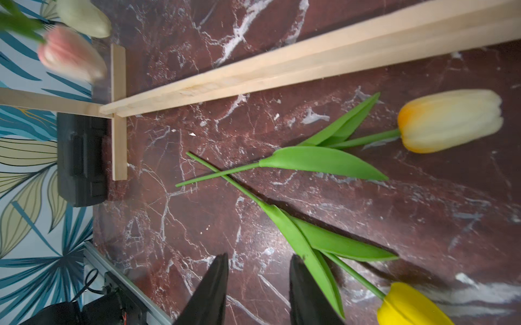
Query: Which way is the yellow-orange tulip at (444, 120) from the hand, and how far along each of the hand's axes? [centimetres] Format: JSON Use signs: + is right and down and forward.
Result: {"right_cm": 10.6, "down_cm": -6.0, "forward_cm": 4.1}
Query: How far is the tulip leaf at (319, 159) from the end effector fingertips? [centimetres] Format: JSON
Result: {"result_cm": 9.5}
